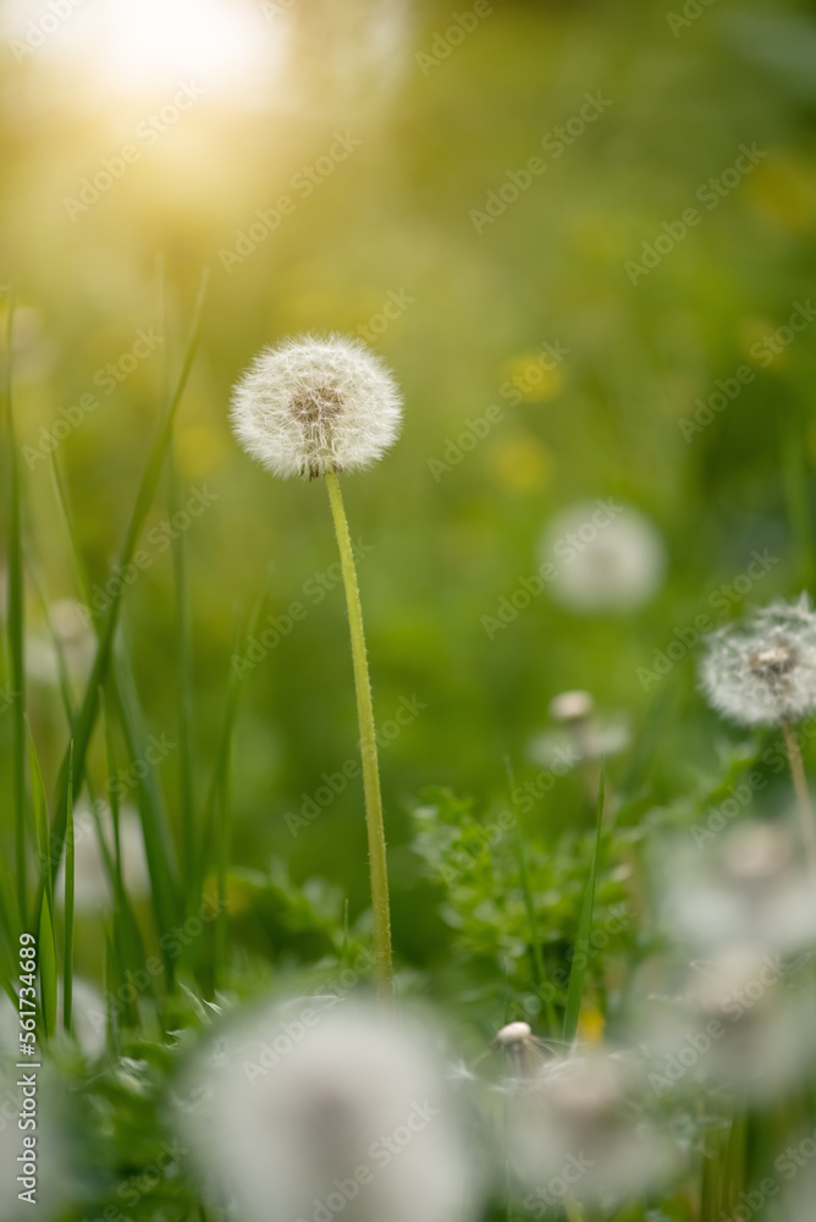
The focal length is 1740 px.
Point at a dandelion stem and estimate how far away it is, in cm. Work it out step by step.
Pixel: (367, 747)
Endpoints: (334, 472), (389, 996)
Size in the image = sqrt((389 - 334)^2 + (996 - 472)^2) = 527 px
True size: about 13.0 cm
Distance from the camera = focal length * true size / size in the image = 1740 * 13.0 / 527 = 42.9 cm
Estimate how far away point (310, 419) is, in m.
0.45
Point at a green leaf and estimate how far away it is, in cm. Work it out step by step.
Pixel: (115, 598)
Endpoints: (56, 862), (203, 280)
Size in the image = sqrt((203 - 56)^2 + (862 - 280)^2) = 600 px
True size: about 16.5 cm
Distance from the camera = focal length * true size / size in the image = 1740 * 16.5 / 600 = 47.9 cm
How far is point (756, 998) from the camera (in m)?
0.47
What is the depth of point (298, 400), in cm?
45.5
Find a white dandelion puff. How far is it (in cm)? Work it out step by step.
Pixel: (316, 407)
Endpoints: (231, 413), (401, 401)
Size in the image = sqrt((401 - 231)^2 + (413 - 401)^2) = 170 px
True size: about 4.5 cm
Distance from the camera = focal length * true size / size in the image = 1740 * 4.5 / 170 = 46.1 cm
